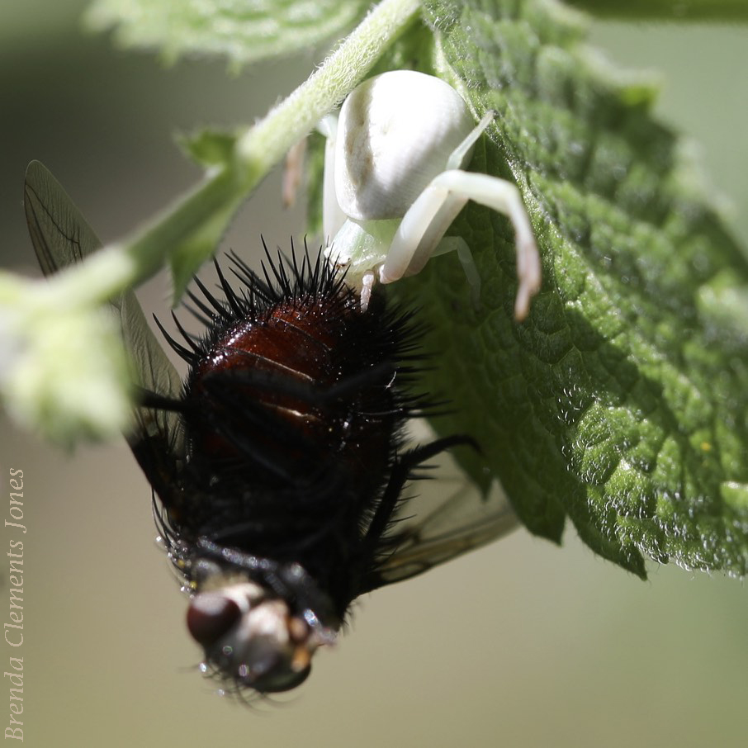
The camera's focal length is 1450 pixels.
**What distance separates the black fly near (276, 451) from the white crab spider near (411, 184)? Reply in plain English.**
About 0.9 centimetres apart.

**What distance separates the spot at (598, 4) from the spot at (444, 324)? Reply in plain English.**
About 1.2 centimetres apart.

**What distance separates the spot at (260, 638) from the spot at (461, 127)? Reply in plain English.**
About 1.6 centimetres apart.

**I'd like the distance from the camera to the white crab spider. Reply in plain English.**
It's about 4.3 centimetres away.

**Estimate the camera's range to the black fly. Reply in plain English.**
Approximately 4.2 centimetres.

